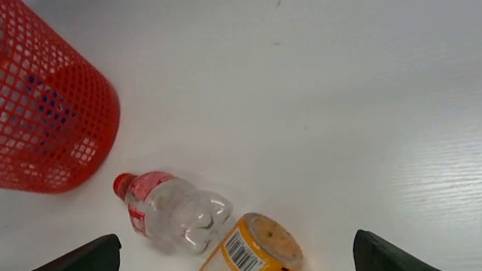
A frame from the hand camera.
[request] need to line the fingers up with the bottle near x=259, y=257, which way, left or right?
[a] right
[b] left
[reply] [a] right
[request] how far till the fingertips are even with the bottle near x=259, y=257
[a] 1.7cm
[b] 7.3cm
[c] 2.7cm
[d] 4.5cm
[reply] [b] 7.3cm
